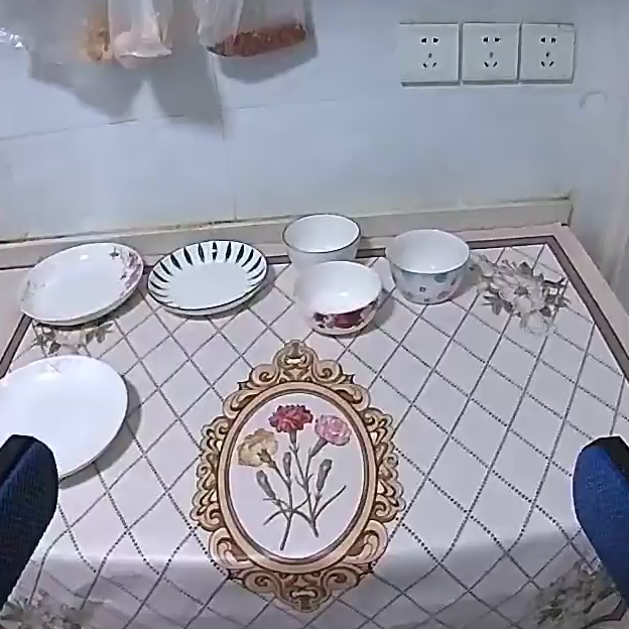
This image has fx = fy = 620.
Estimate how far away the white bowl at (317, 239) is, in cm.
90.2
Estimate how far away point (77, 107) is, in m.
0.860
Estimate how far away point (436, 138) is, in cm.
90.7
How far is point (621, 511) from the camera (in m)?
0.092
